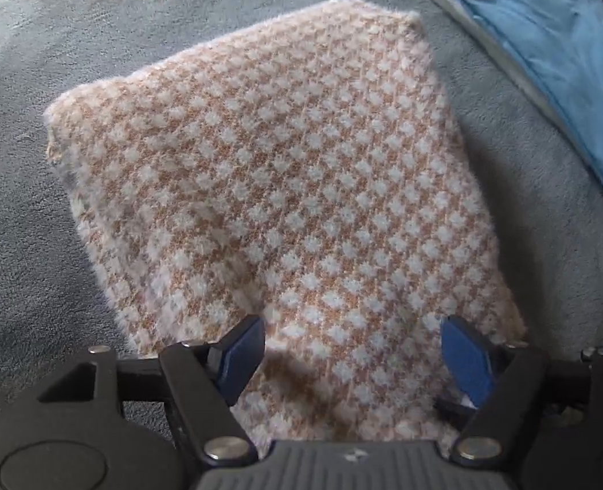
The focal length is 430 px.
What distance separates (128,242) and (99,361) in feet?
0.240

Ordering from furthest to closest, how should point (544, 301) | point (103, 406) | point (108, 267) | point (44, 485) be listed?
point (544, 301)
point (108, 267)
point (103, 406)
point (44, 485)

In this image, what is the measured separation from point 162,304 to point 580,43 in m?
0.480

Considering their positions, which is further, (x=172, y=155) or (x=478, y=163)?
(x=478, y=163)

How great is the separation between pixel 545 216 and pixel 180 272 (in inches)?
12.45

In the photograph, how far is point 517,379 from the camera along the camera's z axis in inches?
3.16

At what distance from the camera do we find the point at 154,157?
0.542 feet

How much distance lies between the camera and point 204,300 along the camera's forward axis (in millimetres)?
153

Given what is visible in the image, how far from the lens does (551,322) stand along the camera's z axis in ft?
0.978

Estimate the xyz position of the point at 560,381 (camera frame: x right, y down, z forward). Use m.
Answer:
(0.058, 0.032, 0.082)

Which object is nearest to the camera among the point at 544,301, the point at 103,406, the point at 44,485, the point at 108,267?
the point at 44,485

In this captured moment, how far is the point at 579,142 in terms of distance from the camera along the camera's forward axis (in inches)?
14.28

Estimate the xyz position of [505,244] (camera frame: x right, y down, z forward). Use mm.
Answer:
(159, 1, 309)

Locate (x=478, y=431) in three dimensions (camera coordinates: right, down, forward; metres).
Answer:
(0.029, 0.033, 0.064)

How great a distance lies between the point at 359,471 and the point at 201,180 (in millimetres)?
136

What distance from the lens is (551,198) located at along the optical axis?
343 millimetres

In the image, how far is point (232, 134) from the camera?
0.608 ft

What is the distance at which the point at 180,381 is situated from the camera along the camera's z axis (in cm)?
8.7

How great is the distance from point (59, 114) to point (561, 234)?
38.2 cm

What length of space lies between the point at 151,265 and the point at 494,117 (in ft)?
1.108

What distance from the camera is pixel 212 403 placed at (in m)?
0.080

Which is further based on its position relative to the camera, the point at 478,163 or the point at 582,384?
the point at 478,163

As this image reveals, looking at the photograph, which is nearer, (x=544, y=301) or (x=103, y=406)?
(x=103, y=406)
